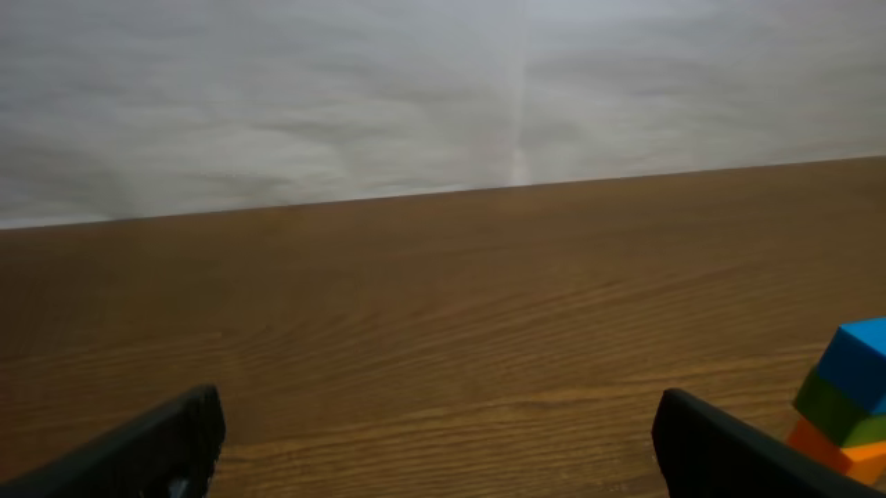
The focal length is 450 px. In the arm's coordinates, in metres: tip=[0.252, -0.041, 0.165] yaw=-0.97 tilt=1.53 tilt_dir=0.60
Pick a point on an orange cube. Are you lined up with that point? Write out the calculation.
Orange cube: at (860, 461)
Where the gripper would land, going straight down: below the picture
Error right in the picture ≈ 0.195 m
Error up in the picture ≈ 0.072 m
Picture right, in the arm's axes = (cos(yaw), sin(yaw)) = (cos(-0.97), sin(-0.97)) = (0.565, -0.825)
Picture up, in the arm's axes = (-sin(yaw), cos(yaw)) = (0.825, 0.565)
Move = error right · picture right + error up · picture up = 0.195 · (0.565, -0.825) + 0.072 · (0.825, 0.565) = (0.170, -0.120) m
Goal = tip + move = (0.252, -0.041) + (0.170, -0.120) = (0.422, -0.161) m
Length of the move = √(0.170² + (-0.120)²) = 0.208 m
Lined up (within 0.02 m)? 0.208 ≥ 0.02, so no
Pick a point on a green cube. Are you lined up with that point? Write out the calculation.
Green cube: at (835, 414)
Where the gripper would land, going straight down: below the picture
Error right in the picture ≈ 0.189 m
Error up in the picture ≈ 0.087 m
Picture right, in the arm's axes = (cos(yaw), sin(yaw)) = (cos(-0.97), sin(-0.97)) = (0.565, -0.825)
Picture up, in the arm's axes = (-sin(yaw), cos(yaw)) = (0.825, 0.565)
Move = error right · picture right + error up · picture up = 0.189 · (0.565, -0.825) + 0.087 · (0.825, 0.565) = (0.179, -0.107) m
Goal = tip + move = (0.252, -0.041) + (0.179, -0.107) = (0.431, -0.148) m
Length of the move = √(0.179² + (-0.107)²) = 0.209 m
Lined up (within 0.02 m)? 0.209 ≥ 0.02, so no
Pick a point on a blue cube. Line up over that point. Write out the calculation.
Blue cube: at (853, 358)
Where the gripper would land, going straight down: below the picture
Error right in the picture ≈ 0.190 m
Error up in the picture ≈ 0.094 m
Picture right, in the arm's axes = (cos(yaw), sin(yaw)) = (cos(-0.97), sin(-0.97)) = (0.565, -0.825)
Picture up, in the arm's axes = (-sin(yaw), cos(yaw)) = (0.825, 0.565)
Move = error right · picture right + error up · picture up = 0.190 · (0.565, -0.825) + 0.094 · (0.825, 0.565) = (0.185, -0.104) m
Goal = tip + move = (0.252, -0.041) + (0.185, -0.104) = (0.437, -0.145) m
Length of the move = √(0.185² + (-0.104)²) = 0.212 m
Lined up to begin with (within 0.02 m)? 0.212 ≥ 0.02, so no
